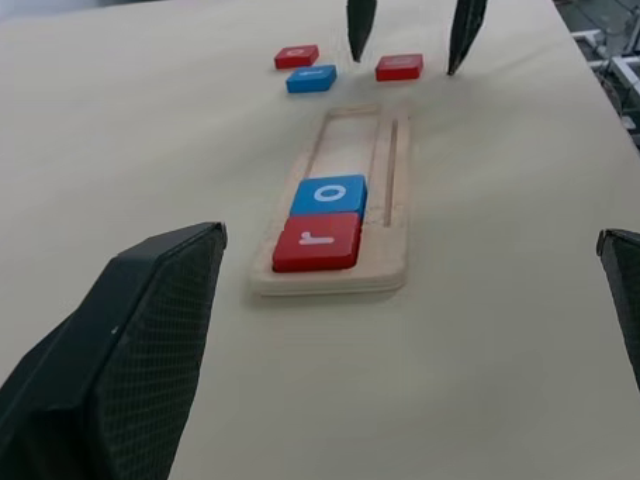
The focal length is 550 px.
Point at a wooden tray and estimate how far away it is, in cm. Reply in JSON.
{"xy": [363, 138], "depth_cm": 30.3}
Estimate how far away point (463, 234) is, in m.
0.226
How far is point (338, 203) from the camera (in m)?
0.238
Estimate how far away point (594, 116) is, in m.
0.298
